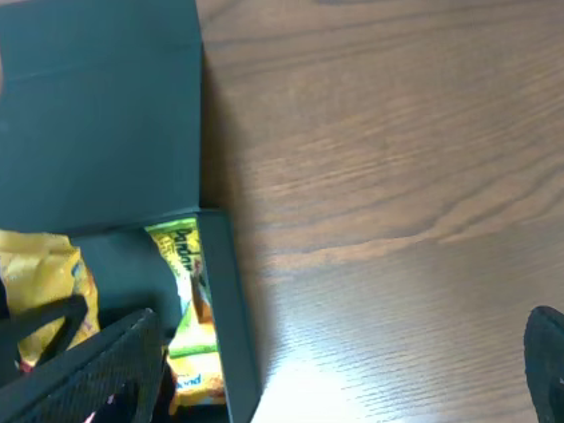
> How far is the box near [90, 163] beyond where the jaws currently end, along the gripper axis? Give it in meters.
0.262 m from the fingertips.
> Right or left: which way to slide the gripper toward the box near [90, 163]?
Confirmed: left.
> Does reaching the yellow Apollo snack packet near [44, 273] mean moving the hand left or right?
Left for the yellow Apollo snack packet near [44, 273].
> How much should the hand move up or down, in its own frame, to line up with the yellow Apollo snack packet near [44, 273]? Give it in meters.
You'd move 0.087 m down.
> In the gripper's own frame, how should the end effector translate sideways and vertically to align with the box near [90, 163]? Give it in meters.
Go 0.209 m left and 0.065 m down.
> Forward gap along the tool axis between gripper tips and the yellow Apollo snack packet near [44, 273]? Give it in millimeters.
Something like 141 mm.
